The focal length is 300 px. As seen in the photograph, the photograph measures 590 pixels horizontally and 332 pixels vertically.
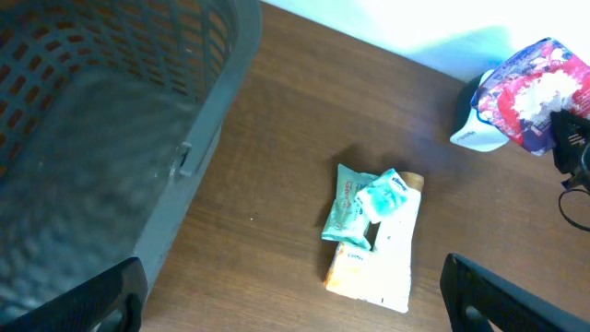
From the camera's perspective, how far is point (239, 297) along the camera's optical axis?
44.4cm

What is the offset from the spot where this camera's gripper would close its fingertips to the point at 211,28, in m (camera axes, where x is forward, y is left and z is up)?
(0.198, 0.082, 0.170)

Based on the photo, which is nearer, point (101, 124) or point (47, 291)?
point (47, 291)

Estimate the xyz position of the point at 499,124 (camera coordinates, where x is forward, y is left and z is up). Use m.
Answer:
(0.478, -0.328, 0.067)

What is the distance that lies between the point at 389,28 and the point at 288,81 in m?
0.210

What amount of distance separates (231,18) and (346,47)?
367 mm

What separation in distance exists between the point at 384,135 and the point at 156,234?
0.442m

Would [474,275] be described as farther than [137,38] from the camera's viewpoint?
No

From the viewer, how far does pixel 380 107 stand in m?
0.558

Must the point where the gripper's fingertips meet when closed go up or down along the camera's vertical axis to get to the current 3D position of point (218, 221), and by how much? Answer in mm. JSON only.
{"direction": "down", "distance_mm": 52}

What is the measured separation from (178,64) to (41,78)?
0.175 meters

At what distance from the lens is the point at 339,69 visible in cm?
56.0

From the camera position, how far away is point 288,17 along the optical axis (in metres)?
0.564

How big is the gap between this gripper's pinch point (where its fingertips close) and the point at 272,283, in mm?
391

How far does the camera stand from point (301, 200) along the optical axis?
493mm

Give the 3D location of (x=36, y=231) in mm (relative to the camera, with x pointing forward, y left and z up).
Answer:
(390, 342, -85)

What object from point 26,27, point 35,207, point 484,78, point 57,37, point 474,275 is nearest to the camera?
point 474,275

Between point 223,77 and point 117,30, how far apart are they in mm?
231

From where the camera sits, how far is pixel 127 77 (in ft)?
1.486

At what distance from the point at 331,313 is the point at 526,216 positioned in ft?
1.376

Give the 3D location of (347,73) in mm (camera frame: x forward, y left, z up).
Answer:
(562, -96, 175)

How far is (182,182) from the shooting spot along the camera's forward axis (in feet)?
0.678

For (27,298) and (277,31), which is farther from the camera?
(277,31)

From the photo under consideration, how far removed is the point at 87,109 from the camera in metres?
0.433

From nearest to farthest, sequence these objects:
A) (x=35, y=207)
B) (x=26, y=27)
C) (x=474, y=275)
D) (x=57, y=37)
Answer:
1. (x=474, y=275)
2. (x=26, y=27)
3. (x=57, y=37)
4. (x=35, y=207)

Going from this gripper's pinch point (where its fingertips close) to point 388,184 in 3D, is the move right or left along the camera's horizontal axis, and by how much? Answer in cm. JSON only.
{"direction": "right", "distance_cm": 14.1}

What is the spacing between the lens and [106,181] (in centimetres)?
41.9
